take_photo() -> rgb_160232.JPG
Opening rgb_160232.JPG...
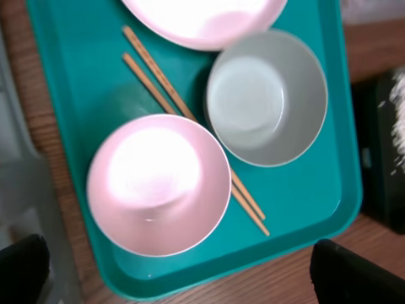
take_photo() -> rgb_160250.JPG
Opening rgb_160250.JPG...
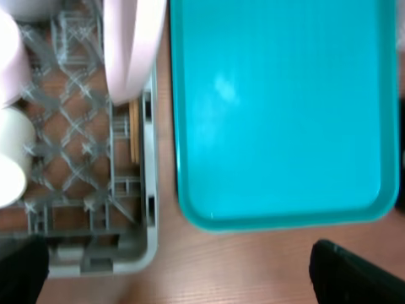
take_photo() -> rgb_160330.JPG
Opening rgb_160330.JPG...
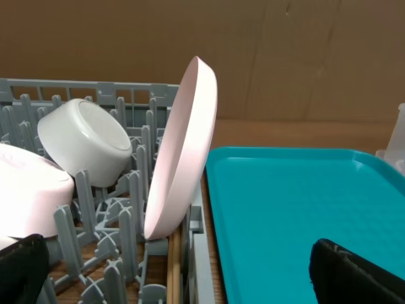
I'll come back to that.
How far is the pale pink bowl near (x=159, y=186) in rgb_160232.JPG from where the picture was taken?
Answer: Approx. 0.268 m.
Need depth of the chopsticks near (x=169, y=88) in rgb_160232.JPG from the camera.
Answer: Approx. 0.262 m.
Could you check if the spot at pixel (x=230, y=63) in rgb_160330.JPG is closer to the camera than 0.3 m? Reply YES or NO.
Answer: NO.
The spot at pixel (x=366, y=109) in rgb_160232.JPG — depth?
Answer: Approx. 0.312 m.
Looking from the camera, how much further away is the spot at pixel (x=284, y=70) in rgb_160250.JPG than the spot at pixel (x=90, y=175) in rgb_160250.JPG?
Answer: Approx. 0.050 m.
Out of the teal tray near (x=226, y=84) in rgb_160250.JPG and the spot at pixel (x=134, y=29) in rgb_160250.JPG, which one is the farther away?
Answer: The teal tray near (x=226, y=84) in rgb_160250.JPG.
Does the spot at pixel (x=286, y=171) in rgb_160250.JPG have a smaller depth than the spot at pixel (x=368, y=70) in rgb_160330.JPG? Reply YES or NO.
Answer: YES.
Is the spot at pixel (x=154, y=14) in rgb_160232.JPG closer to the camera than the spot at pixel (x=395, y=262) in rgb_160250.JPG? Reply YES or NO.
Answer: YES.
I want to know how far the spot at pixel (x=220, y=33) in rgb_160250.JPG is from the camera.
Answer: Approx. 0.358 m.
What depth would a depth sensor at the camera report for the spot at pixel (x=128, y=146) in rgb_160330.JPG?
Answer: Approx. 0.335 m.
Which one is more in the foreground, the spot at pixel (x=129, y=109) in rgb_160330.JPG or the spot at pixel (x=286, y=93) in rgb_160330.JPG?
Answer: The spot at pixel (x=129, y=109) in rgb_160330.JPG.
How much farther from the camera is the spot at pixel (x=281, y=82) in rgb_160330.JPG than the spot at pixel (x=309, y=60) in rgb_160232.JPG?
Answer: 0.334 m.
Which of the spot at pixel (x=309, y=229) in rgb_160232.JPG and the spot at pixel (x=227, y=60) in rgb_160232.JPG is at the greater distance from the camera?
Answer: The spot at pixel (x=309, y=229) in rgb_160232.JPG.
